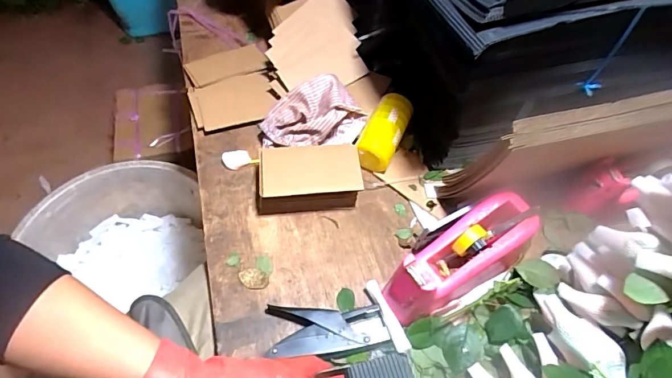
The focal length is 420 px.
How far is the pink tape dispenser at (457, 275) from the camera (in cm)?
52.9
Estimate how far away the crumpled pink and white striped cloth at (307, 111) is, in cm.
66.4
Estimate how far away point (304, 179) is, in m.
0.594
